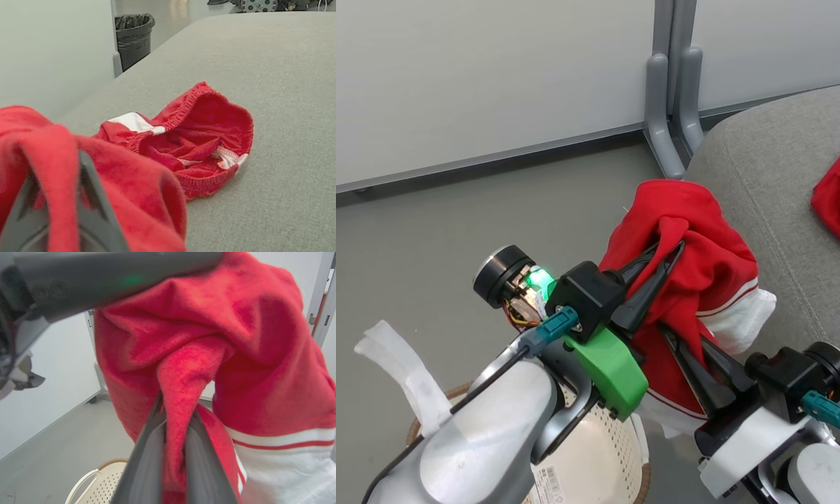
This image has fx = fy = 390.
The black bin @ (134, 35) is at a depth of 150.9 centimeters.
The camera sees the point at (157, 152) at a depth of 46.8 centimeters.
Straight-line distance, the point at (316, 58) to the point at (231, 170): 47.4 centimeters.
